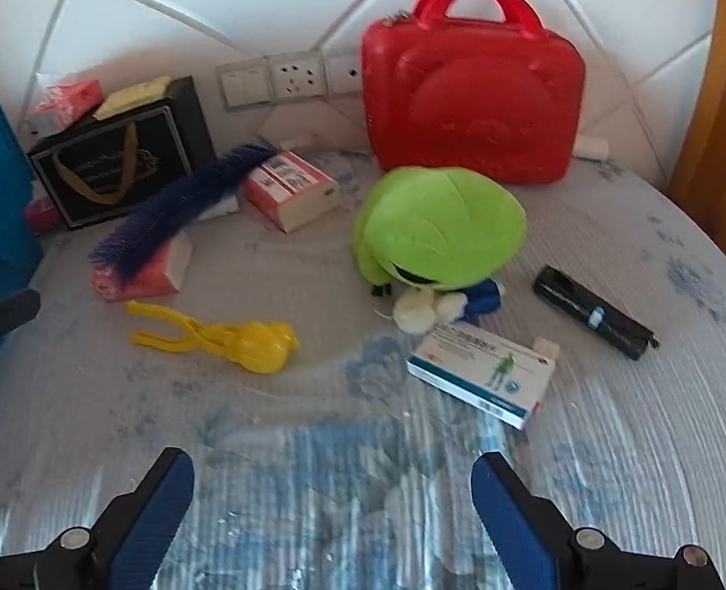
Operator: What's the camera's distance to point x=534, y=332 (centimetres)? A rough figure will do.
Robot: Roughly 41 cm from the viewpoint.
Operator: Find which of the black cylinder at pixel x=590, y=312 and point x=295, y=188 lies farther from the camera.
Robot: Point x=295, y=188, by depth.
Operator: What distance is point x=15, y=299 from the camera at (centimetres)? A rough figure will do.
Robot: It's 16 cm away.
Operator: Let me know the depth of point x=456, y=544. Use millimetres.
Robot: Looks like 275 mm.
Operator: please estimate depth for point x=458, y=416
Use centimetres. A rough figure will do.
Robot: Around 35 cm.
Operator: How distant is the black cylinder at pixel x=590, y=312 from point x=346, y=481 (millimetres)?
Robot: Straight line: 302 mm.
